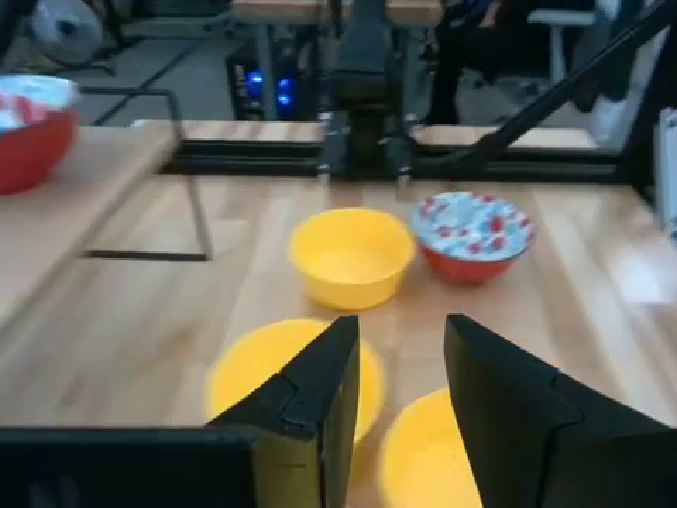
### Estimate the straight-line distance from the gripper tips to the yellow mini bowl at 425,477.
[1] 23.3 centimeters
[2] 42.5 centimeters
1

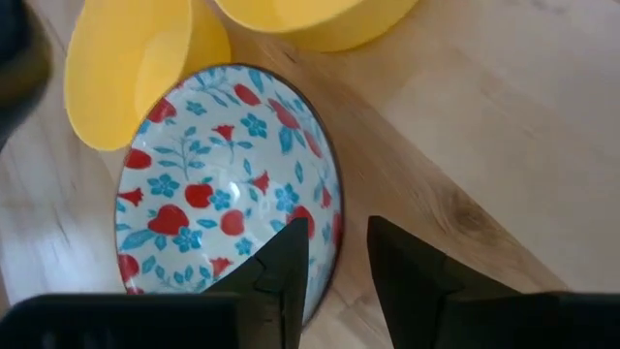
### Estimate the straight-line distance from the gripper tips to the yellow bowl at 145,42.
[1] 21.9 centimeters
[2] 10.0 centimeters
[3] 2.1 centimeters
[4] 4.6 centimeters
1

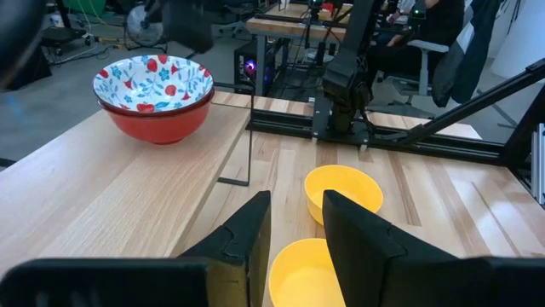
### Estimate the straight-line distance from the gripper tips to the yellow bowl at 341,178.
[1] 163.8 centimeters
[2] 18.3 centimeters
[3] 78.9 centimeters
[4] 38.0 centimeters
4

